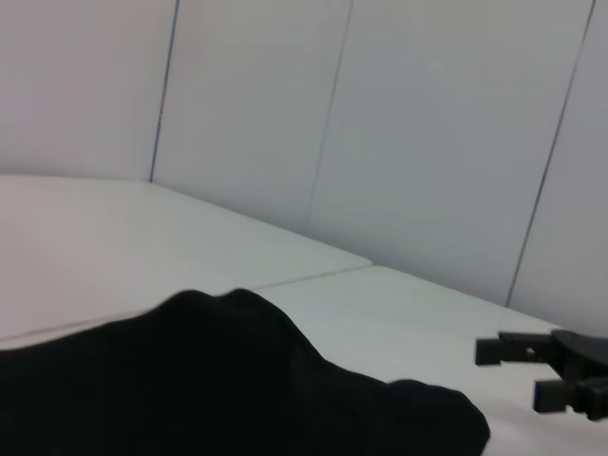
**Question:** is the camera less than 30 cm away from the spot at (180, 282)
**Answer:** No

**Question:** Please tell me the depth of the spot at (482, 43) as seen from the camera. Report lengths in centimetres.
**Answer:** Its depth is about 90.4 cm.

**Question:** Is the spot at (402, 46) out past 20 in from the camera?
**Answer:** Yes

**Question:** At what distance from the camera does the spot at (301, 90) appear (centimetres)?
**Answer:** Approximately 107.2 cm.

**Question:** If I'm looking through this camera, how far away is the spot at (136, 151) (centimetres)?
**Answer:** The spot at (136, 151) sits about 122.0 cm away.

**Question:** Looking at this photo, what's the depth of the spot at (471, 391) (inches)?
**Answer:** Looks like 20.6 in.

